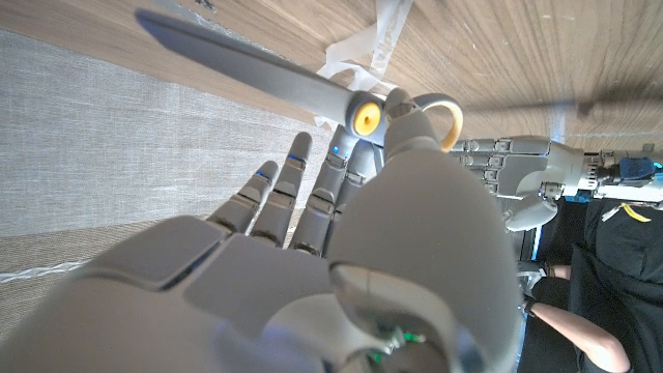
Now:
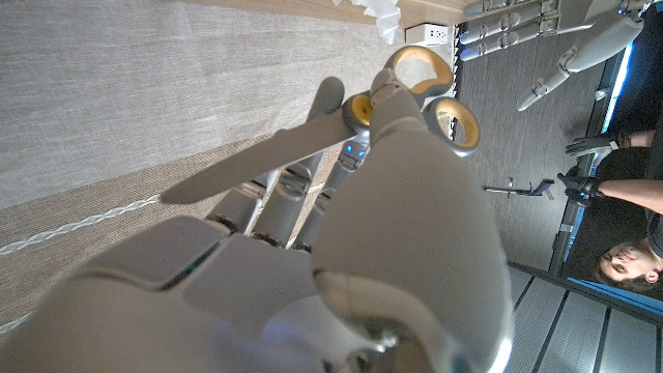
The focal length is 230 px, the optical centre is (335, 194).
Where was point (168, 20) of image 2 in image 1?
[157, 95]
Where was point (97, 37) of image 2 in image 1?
[73, 94]
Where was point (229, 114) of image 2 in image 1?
[193, 187]
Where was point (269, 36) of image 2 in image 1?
[255, 127]
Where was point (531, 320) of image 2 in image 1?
out of view
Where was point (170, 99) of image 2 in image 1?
[131, 163]
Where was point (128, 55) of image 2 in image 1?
[101, 115]
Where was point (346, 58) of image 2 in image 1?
[322, 158]
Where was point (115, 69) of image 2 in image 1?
[79, 125]
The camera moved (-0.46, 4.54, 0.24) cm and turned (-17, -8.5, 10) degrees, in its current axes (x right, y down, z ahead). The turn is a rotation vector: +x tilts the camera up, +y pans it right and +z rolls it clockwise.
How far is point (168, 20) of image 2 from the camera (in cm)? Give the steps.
In image 1: (157, 95)
Lens distortion: small, but non-square pixels can throw off triangulation
Depth ≈ 40.1 cm
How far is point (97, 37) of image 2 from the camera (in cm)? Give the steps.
In image 1: (73, 94)
Lens distortion: small, but non-square pixels can throw off triangulation
Depth ≈ 35.6 cm
